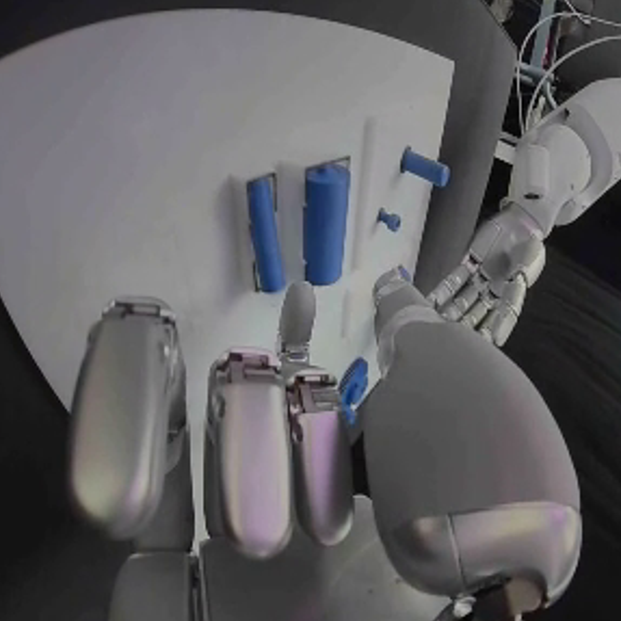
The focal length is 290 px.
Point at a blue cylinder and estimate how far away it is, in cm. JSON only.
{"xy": [327, 187], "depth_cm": 15.4}
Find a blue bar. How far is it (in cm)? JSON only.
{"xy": [258, 193], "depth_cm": 13.4}
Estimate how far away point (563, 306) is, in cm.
160.1
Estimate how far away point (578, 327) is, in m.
1.480
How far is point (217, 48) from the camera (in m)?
0.098
